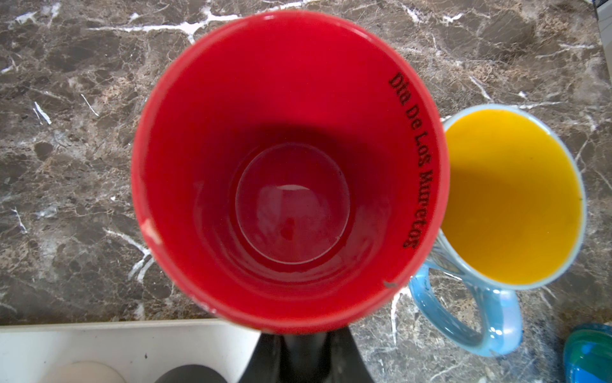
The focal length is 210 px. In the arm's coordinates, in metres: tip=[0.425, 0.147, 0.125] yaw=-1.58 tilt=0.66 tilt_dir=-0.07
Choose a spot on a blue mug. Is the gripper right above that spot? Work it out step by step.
Blue mug: pixel (498, 341)
Going straight down, the gripper lands at: (298, 269)
Offset right in the image: about 0.100 m
Offset up in the image: about -0.019 m
Image right, in the arm's axes = (cos(yaw), sin(yaw)) = (cos(-1.58), sin(-1.58)) = (-0.009, -1.000)
Image up, in the arm's axes = (-sin(yaw), cos(yaw)) = (1.000, -0.009)
Move = offset right * image right + offset up * image up = 0.100 * (-0.009, -1.000) + (-0.019) * (1.000, -0.009) = (-0.020, -0.100) m
Target = tip + move = (0.425, 0.147) + (-0.020, -0.100) = (0.405, 0.047) m
Distance to move = sqrt((-0.020)^2 + (-0.100)^2) = 0.102 m
Lined up (within 0.02 m)? 0.102 >= 0.02, so no
